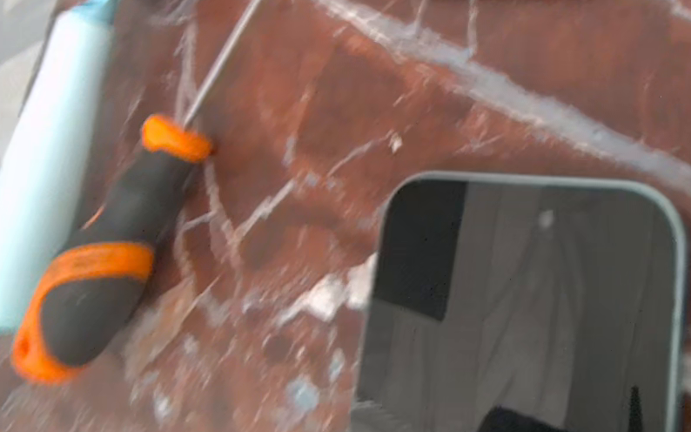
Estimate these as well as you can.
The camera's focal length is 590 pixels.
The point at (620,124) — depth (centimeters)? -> It's 11.5 cm away.
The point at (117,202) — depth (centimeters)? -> It's 20.4 cm away.
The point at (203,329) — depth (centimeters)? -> It's 19.5 cm away.
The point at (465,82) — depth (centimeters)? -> It's 14.5 cm away.
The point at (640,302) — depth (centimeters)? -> It's 10.0 cm away.
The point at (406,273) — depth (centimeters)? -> It's 13.9 cm away.
